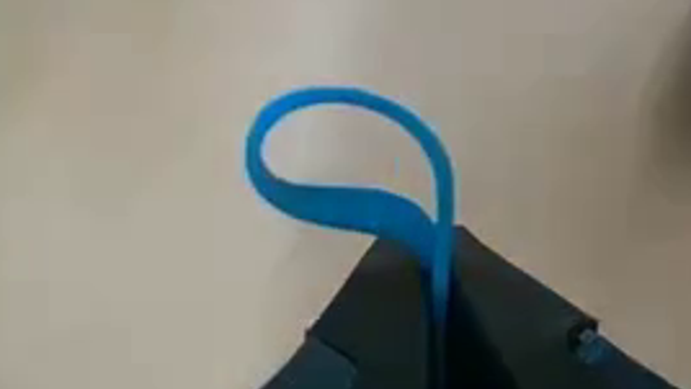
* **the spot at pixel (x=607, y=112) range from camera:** 21.9 centimetres
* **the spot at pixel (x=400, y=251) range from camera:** 9.9 centimetres
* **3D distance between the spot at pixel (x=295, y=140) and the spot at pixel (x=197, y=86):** 3.4 centimetres
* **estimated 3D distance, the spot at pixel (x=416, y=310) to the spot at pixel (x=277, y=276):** 16.7 centimetres
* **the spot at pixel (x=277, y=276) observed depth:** 24.6 centimetres
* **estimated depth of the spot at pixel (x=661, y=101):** 21.5 centimetres
